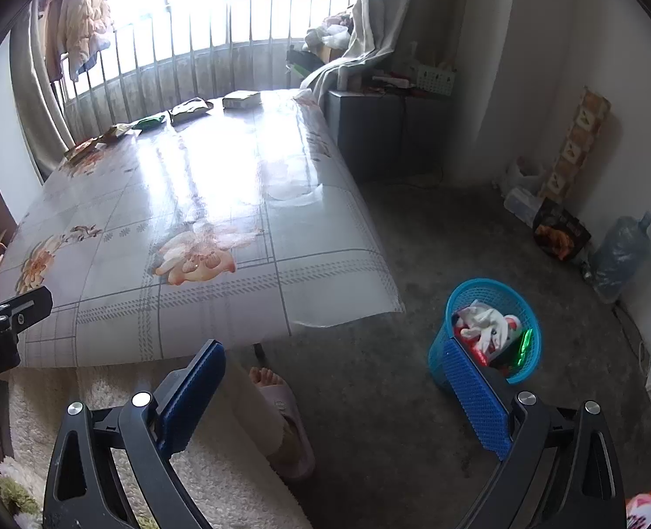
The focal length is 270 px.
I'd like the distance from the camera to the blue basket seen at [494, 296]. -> I'd estimate 53.1 centimetres.
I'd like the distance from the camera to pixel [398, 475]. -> I'd estimate 42.7 centimetres.
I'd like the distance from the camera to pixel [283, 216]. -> I'd estimate 23.6 centimetres.
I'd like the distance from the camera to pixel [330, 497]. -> I'd estimate 39.7 centimetres.
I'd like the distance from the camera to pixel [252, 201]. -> I'd estimate 24.9 centimetres.
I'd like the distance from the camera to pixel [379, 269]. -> I'd estimate 20.7 centimetres.
